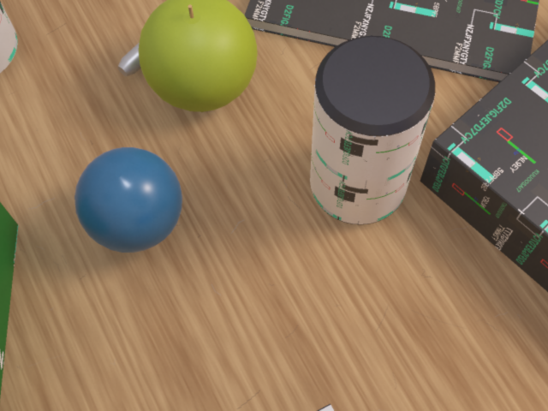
how far the ball at pixel column 128, row 199 from the can at pixel column 368, row 127
Give it in m.
=> 0.149
Could you check which is nearer to the camera, the can at pixel column 368, row 127 or pixel column 415, row 168?
=> can at pixel column 368, row 127
Give me the depth of pixel column 155, row 56. Give it in m.
=> 0.490
How much farther off is pixel column 172, row 163 than the ball at pixel column 128, row 199 in m?
=> 0.082
please estimate depth for pixel column 480, row 124
Give it in m.
=> 0.470
Quick one: pixel column 324, row 193 or pixel column 418, row 35, which is farther out from the camera?
=> pixel column 418, row 35
Let me check the distance from pixel column 418, row 35 to pixel column 155, row 56. Give it in m.
=> 0.198
